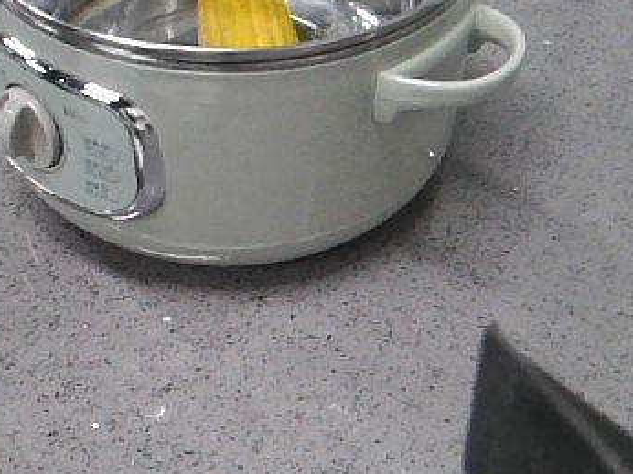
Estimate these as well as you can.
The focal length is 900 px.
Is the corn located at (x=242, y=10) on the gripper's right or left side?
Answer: Right.
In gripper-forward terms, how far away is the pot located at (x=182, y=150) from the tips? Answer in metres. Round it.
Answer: Roughly 0.25 metres ahead of the tips.
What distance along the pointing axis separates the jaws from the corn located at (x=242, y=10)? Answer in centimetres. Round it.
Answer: 35 centimetres.
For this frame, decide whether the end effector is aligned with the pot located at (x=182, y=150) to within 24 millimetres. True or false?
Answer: False
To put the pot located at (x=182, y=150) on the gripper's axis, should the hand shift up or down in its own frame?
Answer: Shift down.
